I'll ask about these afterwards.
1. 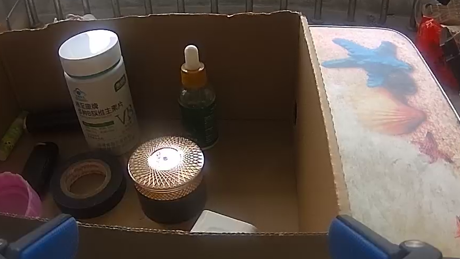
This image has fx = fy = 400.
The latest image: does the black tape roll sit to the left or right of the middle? Left.
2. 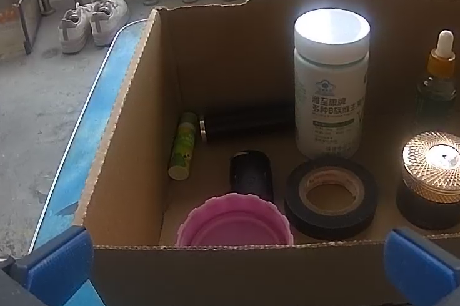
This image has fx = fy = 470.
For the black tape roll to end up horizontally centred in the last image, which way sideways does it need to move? Left.
